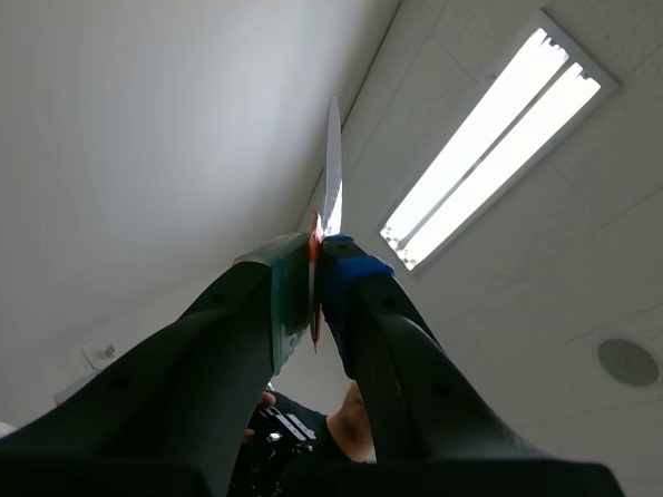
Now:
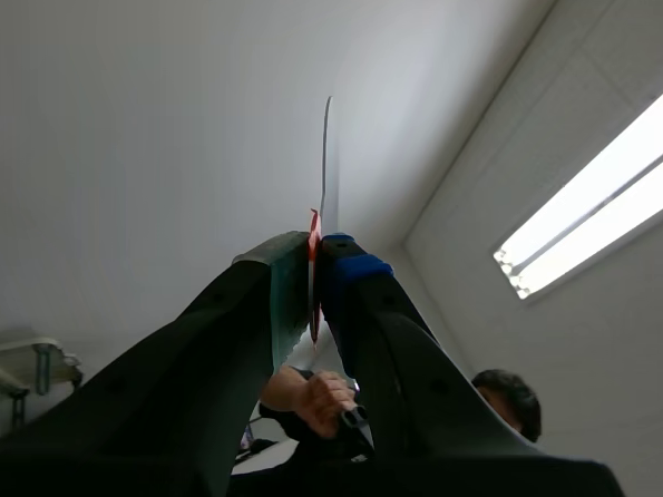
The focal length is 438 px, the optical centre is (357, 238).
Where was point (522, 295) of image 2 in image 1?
[409, 267]
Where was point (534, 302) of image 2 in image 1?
[420, 272]
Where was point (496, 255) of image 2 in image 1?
[382, 232]
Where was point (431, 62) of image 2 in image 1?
[296, 51]
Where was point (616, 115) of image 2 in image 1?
[467, 94]
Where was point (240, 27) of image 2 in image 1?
[80, 18]
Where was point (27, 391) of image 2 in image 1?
out of view
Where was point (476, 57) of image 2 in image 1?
[339, 44]
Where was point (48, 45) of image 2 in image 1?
out of view
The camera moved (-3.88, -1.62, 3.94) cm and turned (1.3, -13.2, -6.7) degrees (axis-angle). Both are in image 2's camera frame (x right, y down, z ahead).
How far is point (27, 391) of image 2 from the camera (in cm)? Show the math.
Match in image 1: out of view, so can't triangulate
Depth by eye ≈ 200.2 cm
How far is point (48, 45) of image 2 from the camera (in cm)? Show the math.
Match in image 1: out of view, so can't triangulate
Depth by eye ≈ 85.8 cm
